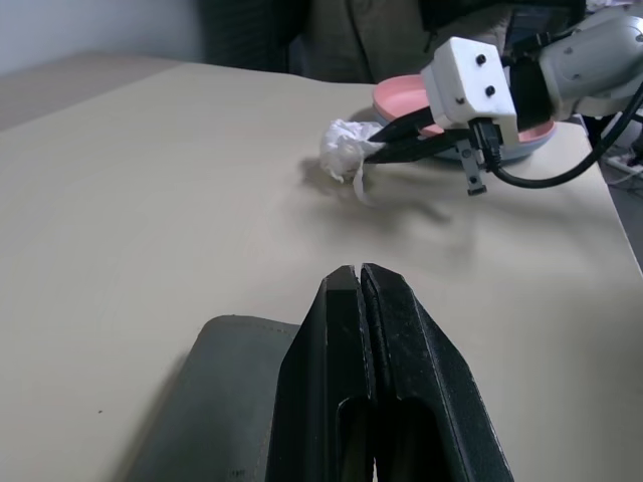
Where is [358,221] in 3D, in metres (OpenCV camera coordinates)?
(0.027, -0.016, 0.296)

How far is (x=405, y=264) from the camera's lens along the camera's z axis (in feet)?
0.854

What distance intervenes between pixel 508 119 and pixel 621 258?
13.0 cm

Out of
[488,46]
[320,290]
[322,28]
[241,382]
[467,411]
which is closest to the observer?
[467,411]

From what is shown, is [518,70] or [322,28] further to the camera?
[322,28]

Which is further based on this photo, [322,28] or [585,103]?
[322,28]

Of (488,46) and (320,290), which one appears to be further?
(488,46)

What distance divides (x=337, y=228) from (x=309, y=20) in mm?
674

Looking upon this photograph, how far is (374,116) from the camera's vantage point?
0.467 m

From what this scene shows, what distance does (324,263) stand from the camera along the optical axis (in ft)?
0.844

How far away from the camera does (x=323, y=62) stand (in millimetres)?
821

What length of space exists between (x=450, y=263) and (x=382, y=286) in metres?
0.199

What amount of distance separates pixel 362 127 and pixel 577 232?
0.600ft

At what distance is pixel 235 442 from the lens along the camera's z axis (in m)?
0.136

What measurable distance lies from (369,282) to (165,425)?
107 mm

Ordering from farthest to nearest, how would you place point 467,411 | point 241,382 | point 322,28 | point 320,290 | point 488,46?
point 322,28 → point 488,46 → point 241,382 → point 320,290 → point 467,411

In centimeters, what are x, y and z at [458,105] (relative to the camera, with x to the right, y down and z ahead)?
(7.9, -8.0, 22.9)

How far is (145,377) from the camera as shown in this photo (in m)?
0.186

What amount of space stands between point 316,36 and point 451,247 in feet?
2.253

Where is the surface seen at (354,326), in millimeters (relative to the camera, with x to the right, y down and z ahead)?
(6, 14, 68)

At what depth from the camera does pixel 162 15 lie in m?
0.834

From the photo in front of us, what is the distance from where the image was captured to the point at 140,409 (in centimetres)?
17.4

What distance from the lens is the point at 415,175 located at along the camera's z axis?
353 mm
